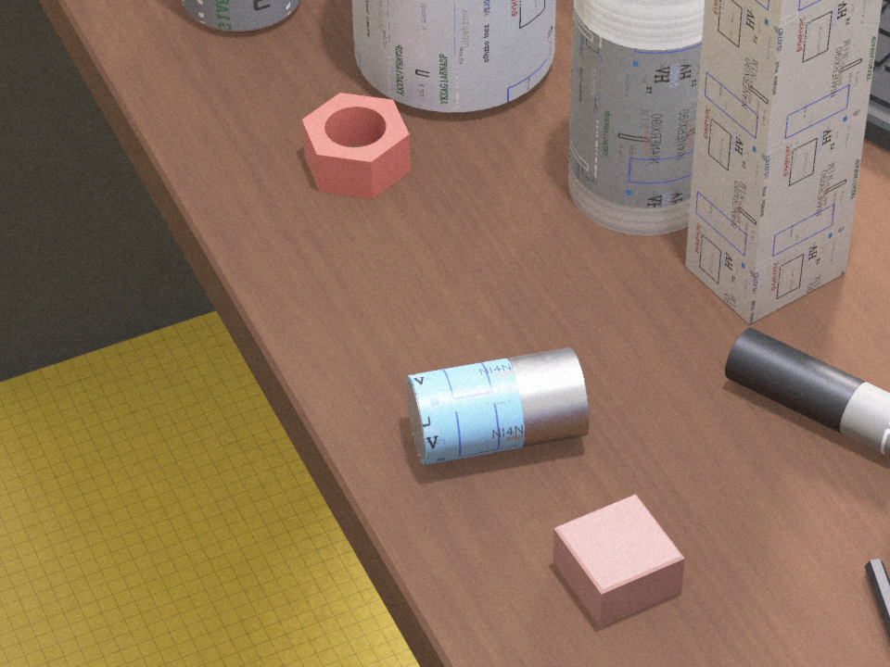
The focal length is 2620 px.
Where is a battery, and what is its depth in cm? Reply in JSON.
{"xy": [497, 406], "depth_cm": 93.8}
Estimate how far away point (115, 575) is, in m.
1.749
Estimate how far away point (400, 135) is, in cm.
105.3
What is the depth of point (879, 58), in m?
1.088
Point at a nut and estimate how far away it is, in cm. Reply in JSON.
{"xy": [356, 128], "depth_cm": 107.4}
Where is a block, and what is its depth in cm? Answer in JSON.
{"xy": [617, 560], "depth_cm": 89.9}
